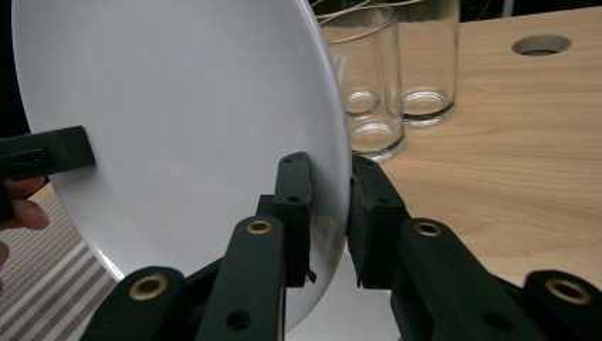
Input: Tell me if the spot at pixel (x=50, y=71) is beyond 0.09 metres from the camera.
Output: Yes
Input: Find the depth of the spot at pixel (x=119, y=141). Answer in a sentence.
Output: Looking through the camera, the spot at pixel (x=119, y=141) is about 0.180 metres away.
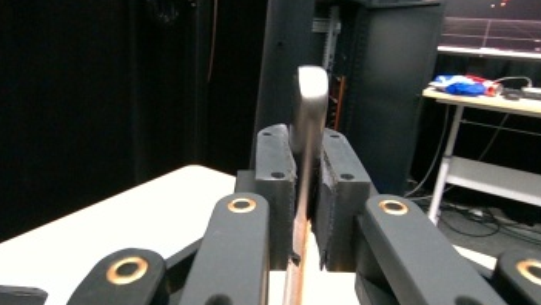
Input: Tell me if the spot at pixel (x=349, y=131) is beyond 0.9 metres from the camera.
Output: Yes
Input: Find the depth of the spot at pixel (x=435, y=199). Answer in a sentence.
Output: Looking through the camera, the spot at pixel (x=435, y=199) is about 1.730 metres away.
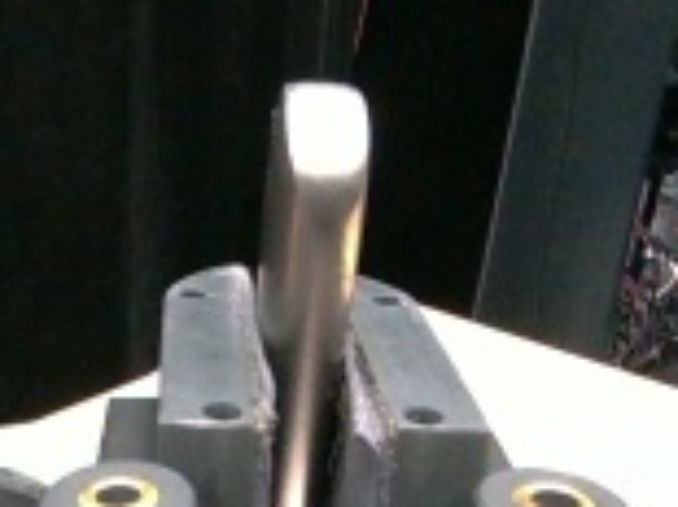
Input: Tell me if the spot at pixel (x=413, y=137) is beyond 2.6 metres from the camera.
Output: No
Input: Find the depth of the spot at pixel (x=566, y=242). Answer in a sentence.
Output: Looking through the camera, the spot at pixel (x=566, y=242) is about 1.587 metres away.
